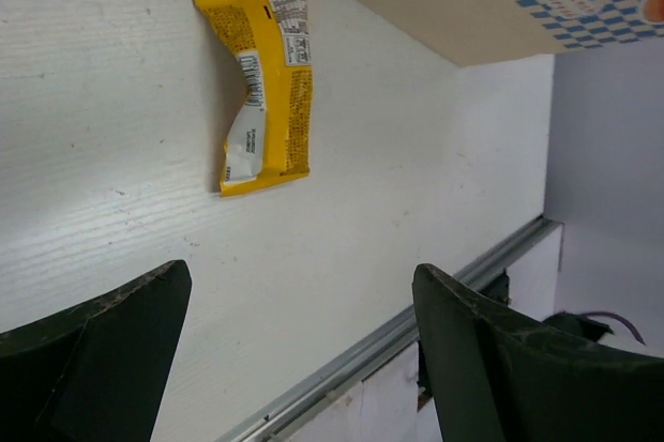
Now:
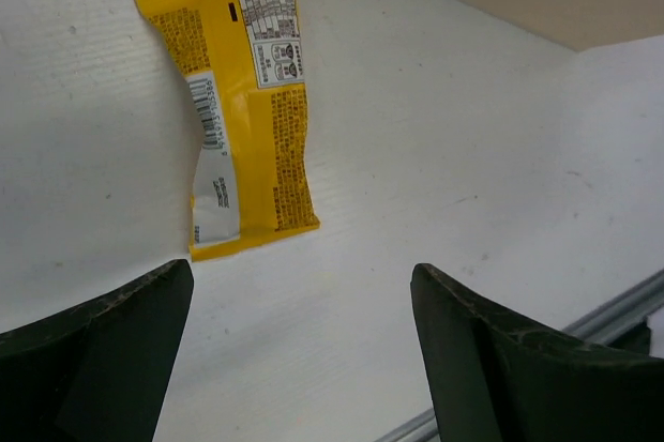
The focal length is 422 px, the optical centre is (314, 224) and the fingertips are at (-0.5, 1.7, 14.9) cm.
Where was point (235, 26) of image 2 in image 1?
[270, 22]
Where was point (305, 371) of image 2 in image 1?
[287, 298]
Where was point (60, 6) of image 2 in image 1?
out of view
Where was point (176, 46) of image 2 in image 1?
[226, 31]
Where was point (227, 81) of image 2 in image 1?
[267, 59]
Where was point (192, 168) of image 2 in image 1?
[227, 121]
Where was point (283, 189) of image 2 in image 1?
[292, 142]
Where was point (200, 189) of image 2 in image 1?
[234, 138]
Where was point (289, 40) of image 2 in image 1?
[304, 35]
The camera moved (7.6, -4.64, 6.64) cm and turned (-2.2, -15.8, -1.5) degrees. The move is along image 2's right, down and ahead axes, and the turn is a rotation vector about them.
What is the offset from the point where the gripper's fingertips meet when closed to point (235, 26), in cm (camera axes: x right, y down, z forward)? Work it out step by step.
Same point in image 1: (270, 22)
Lens distortion: small
Corrected for the turn = (270, 22) rotated by (2.2, 15.8, 1.5) degrees = (393, 0)
Disparity in x = 393 - 235 = 158 px
Pixels from centre = 393 - 314 = 79 px
Depth = (focal length × move right - pixels from centre × move ahead) / disparity = (422 × 7.6 - 79 × 6.64) / 158 = (3207.2 - 524.56) / 158 = 2682.64 / 158 = 17.0 cm
Right of the camera = (x - centre x) × depth / focal length = (235 - 314) × 17.0 / 422 = -3.2 cm
Down from the camera = (y - centre y) × depth / focal length = (26 - 224) × 17.0 / 422 = -8.0 cm
Offset = (right, down, depth) - fingertips = (-3.2, -8.0, 17.0) - (-0.5, 1.7, 14.9) = (-2.7, -9.7, 2.1) cm
Between the fingers? no
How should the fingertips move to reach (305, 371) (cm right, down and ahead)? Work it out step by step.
Same point in image 1: (287, 298)
Lens distortion: small
Corrected for the turn = (287, 298) rotated by (2.2, 15.8, 1.5) degrees = (403, 283)
Disparity in x = 403 - 305 = 98 px
Pixels from centre = 403 - 314 = 89 px
Depth = (focal length × move right - pixels from centre × move ahead) / disparity = (422 × 7.6 - 89 × 6.64) / 98 = (3207.2 - 590.96) / 98 = 2616.24 / 98 = 26.7 cm
Right of the camera = (x - centre x) × depth / focal length = (305 - 314) × 26.7 / 422 = -0.6 cm
Down from the camera = (y - centre y) × depth / focal length = (371 - 224) × 26.7 / 422 = 9.3 cm
Offset = (right, down, depth) - fingertips = (-0.6, 9.3, 26.7) - (-0.5, 1.7, 14.9) = (-0.1, 7.6, 11.8) cm
Between the fingers? no
